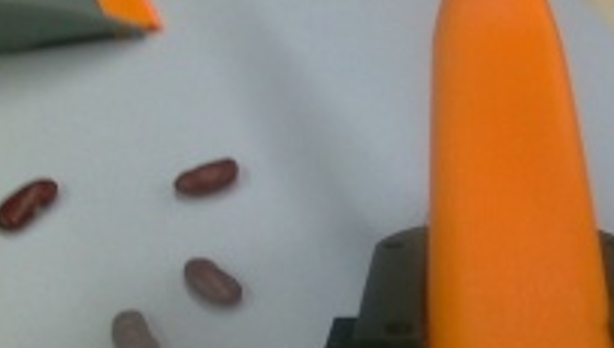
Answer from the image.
> How long would a straight line from the surface at [237, 328] to the handle near [512, 258] be? (Unit: centimetres)
9.9 cm.
> What's the z-distance of the handle near [512, 258] from the camera? (Unit: centimetres)
7.7 cm.
> Seen from the camera, which is farther off, the surface at [334, 107] or the surface at [201, 298]?
The surface at [334, 107].
> How far does the surface at [237, 328] lie from the point of view of this shot? (Unit: centimetres)
16.3 cm.
> For this image, determine the depth of the surface at [125, 116]. (Unit: centimetres)
20.8 cm.
